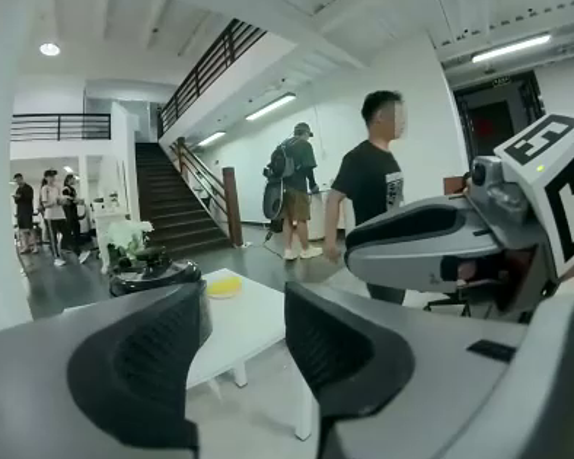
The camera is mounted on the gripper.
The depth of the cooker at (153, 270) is 0.52 m.
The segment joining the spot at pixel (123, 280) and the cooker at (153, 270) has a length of 0.08 m.
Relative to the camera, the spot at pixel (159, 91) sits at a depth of 5.62 m.
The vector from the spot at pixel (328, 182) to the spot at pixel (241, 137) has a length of 2.59 m.
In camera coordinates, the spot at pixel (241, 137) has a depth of 4.86 m.
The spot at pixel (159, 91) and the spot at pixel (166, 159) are 3.04 m apart.
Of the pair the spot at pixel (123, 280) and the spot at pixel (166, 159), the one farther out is the spot at pixel (166, 159).
